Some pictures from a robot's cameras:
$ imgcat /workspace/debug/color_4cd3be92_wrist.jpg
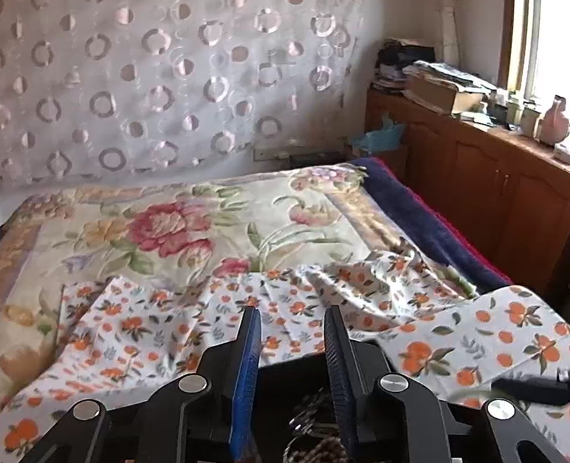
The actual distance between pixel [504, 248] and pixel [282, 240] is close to 104.0 cm.
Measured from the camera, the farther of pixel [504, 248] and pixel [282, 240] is pixel [504, 248].
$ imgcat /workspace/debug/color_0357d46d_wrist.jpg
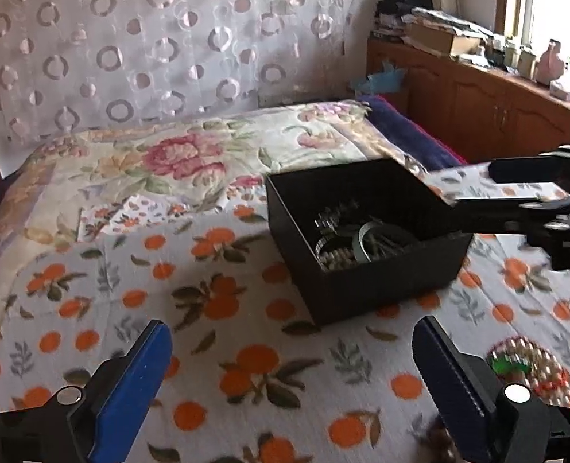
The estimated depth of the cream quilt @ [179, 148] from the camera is 111.9 cm.
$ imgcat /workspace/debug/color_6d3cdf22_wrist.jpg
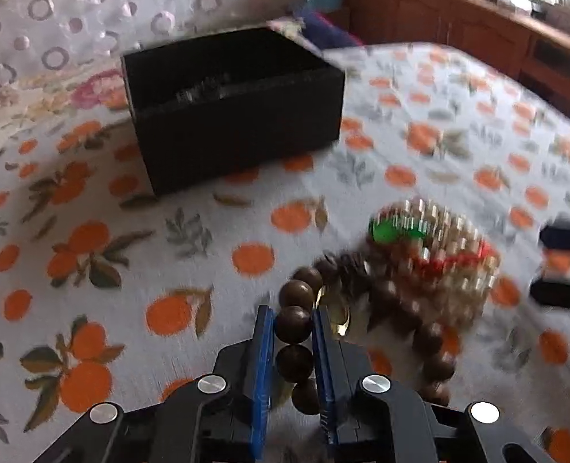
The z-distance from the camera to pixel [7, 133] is 75.5 cm.
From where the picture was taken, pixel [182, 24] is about 175.3 cm away.
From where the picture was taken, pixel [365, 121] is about 26.0 cm away.
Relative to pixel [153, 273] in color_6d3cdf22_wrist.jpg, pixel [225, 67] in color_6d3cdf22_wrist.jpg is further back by 11.1 cm.
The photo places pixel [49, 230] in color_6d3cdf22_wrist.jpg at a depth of 18.5 cm.
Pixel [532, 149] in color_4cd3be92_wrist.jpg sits 116.8 cm from the camera.
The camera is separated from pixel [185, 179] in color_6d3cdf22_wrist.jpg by 20.1 cm.
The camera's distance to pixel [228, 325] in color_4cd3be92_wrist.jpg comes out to 72.1 cm.
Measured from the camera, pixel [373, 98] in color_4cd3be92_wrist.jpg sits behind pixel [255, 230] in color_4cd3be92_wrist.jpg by 103.9 cm.
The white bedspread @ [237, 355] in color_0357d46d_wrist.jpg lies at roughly 22.4 cm from the camera.
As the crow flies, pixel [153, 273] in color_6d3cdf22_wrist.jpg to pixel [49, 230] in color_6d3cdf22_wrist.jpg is 8.6 cm.
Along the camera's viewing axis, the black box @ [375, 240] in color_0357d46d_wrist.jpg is 29.0 cm out.
